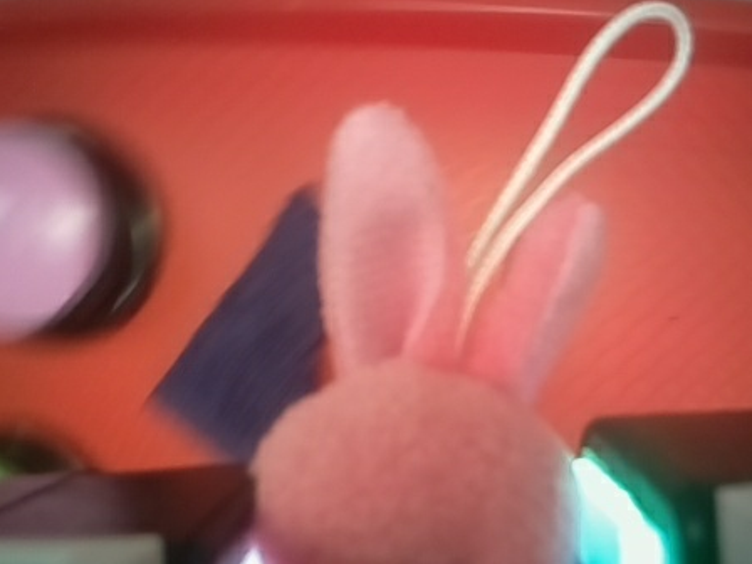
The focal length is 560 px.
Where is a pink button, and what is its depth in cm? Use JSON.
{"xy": [20, 210], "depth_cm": 17.4}
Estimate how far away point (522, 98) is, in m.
0.192
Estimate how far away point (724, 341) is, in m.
0.202
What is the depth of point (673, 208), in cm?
19.6
